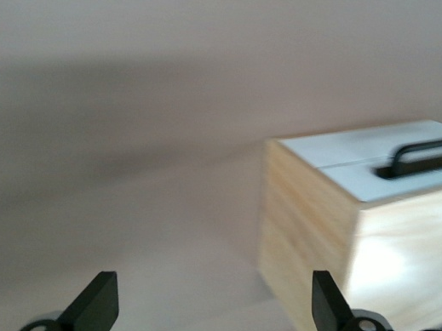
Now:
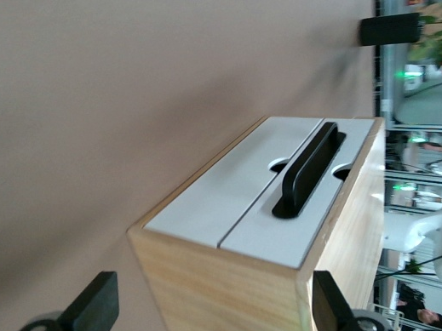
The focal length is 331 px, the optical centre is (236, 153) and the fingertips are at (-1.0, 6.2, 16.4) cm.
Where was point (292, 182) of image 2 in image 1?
[401, 154]
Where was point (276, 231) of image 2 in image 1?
[365, 179]
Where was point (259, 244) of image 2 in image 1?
[347, 180]
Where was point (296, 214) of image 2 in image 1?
[390, 177]
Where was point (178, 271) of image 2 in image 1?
[285, 178]
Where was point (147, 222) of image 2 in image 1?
[282, 139]
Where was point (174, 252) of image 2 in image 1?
[289, 163]
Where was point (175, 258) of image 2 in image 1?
[288, 167]
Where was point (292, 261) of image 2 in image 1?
[363, 197]
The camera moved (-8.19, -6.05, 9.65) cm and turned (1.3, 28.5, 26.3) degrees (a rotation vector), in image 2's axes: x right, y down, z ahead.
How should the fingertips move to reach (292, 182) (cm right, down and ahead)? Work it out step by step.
Same point in image 1: (401, 154)
Lens distortion: small
Corrected for the turn = (401, 154) rotated by (-1.3, -28.5, -26.3) degrees = (217, 131)
Disparity in x = 217 - 292 = -75 px
Pixels from centre = 217 - 236 = -19 px
Depth = (focal length · move right - pixels from centre · move ahead) / disparity = (331 · (-8.19) - (-19) · 9.65) / (-75) = (-2710.89 - (-183.35)) / (-75) = -2527.54 / (-75) = 33.7 cm
Right of the camera = (x - centre x) · depth / focal length = (292 - 236) · 33.7 / 331 = 5.7 cm
Down from the camera = (y - centre y) · depth / focal length = (182 - 153) · 33.7 / 331 = 3.0 cm
From the fingertips = (right, down, depth) - fingertips = (5.7, 3.0, 33.7) - (-1.0, 6.2, 16.4) = (6.7, -3.2, 17.3) cm
Between the fingers? no
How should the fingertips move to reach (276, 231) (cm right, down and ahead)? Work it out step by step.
Same point in image 1: (365, 179)
Lens distortion: small
Corrected for the turn = (365, 179) rotated by (-1.3, -28.5, -26.3) degrees = (200, 165)
Disparity in x = 200 - 276 = -76 px
Pixels from centre = 200 - 236 = -36 px
Depth = (focal length · move right - pixels from centre · move ahead) / disparity = (331 · (-8.19) - (-36) · 9.65) / (-76) = (-2710.89 - (-347.4)) / (-76) = -2363.49 / (-76) = 31.1 cm
Right of the camera = (x - centre x) · depth / focal length = (276 - 236) · 31.1 / 331 = 3.8 cm
Down from the camera = (y - centre y) · depth / focal length = (231 - 153) · 31.1 / 331 = 7.3 cm
From the fingertips = (right, down, depth) - fingertips = (3.8, 7.3, 31.1) - (-1.0, 6.2, 16.4) = (4.8, 1.1, 14.7) cm
Between the fingers? no
